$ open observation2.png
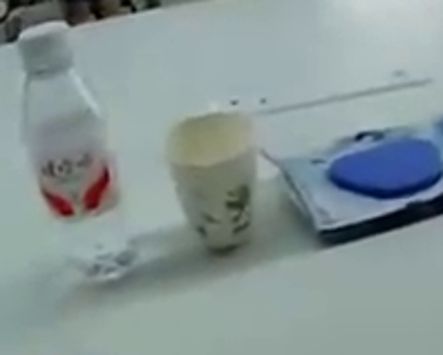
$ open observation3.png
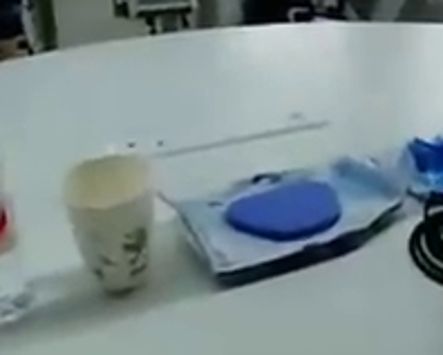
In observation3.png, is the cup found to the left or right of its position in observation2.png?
left
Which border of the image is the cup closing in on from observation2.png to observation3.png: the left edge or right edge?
left edge
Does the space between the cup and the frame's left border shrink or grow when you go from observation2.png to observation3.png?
shrink
